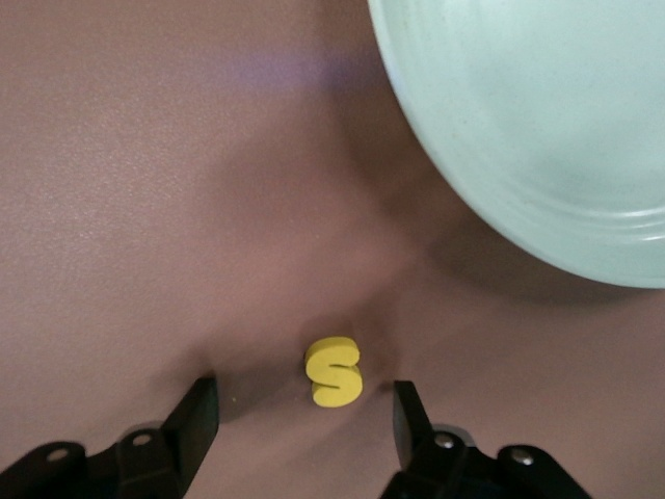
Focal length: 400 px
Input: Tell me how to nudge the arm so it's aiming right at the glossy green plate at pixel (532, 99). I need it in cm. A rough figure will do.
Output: 8 cm to the right and 11 cm up
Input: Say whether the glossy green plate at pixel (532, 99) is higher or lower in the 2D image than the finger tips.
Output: higher
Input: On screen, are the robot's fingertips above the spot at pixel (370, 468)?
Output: yes
